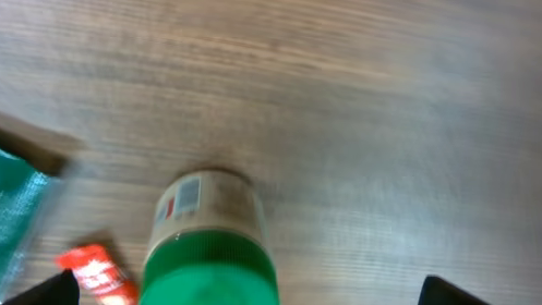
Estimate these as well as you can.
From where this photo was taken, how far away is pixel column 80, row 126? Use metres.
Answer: 0.195
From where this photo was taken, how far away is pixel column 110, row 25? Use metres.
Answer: 0.175
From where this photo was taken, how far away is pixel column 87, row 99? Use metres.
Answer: 0.189
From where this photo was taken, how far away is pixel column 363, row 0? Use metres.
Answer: 0.189
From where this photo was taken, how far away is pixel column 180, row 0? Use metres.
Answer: 0.175
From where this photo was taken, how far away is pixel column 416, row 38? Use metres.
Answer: 0.201
